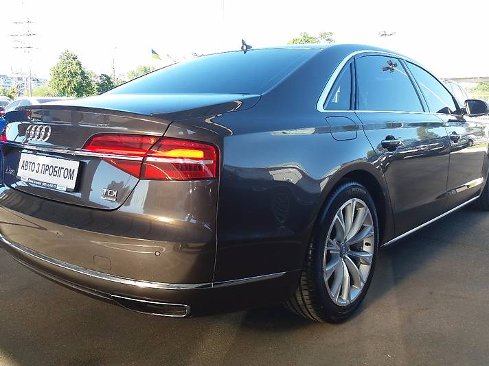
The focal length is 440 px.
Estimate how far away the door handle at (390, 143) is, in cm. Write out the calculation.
Endpoints: (388, 150), (399, 139)
Actual size: about 8.4 cm
Apparent size = sqrt((399 - 388)^2 + (150 - 139)^2) = 16 px
Depth = focal length * actual size / apparent size = 440 * 8.4 / 16 = 231.0 cm
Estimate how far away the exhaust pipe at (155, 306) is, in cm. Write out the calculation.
Endpoints: (113, 301), (190, 311)
Actual size: about 28.3 cm
Apparent size = sqrt((190 - 113)^2 + (311 - 301)^2) = 78 px
Depth = focal length * actual size / apparent size = 440 * 28.3 / 78 = 159.6 cm
